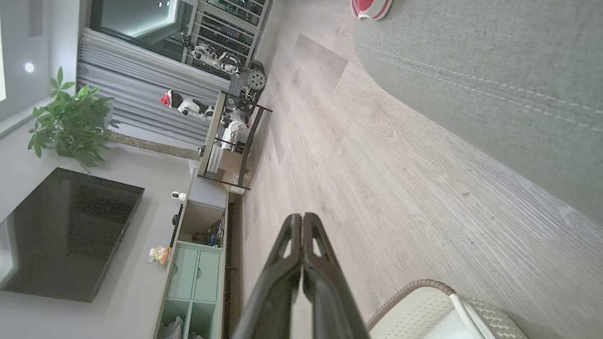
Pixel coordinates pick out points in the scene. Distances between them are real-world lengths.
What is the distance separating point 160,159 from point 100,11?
207.5 centimetres

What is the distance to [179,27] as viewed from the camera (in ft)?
12.031

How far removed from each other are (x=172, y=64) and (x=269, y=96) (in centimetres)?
159.4

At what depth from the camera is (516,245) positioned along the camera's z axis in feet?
1.516

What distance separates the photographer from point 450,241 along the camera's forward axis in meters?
0.573

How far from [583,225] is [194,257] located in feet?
6.409

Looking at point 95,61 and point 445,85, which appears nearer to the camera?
point 445,85

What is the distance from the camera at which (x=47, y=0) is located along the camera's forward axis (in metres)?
3.089

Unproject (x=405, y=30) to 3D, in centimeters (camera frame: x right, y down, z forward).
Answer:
(10.4, -13.9, 28.1)

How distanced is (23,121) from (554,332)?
4521 millimetres

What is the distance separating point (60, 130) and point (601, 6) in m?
4.012

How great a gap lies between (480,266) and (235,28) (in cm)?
396.6

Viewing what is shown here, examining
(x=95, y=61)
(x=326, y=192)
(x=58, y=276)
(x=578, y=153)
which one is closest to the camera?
(x=578, y=153)

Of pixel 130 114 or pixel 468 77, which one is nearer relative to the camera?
pixel 468 77

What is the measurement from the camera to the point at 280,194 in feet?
5.539

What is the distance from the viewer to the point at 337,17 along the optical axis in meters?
1.578

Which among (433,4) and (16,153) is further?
(16,153)

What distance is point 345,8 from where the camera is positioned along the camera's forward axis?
1.479 metres

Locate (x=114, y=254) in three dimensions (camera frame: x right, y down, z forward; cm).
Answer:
(-141.1, 64.5, 206.8)

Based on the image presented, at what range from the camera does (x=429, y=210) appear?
64.7 centimetres

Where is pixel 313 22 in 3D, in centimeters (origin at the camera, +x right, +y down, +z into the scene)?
(8.8, -104.7, 200.8)

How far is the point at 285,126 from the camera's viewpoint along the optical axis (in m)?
1.963

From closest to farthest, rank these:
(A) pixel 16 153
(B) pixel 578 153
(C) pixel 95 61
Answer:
(B) pixel 578 153
(A) pixel 16 153
(C) pixel 95 61
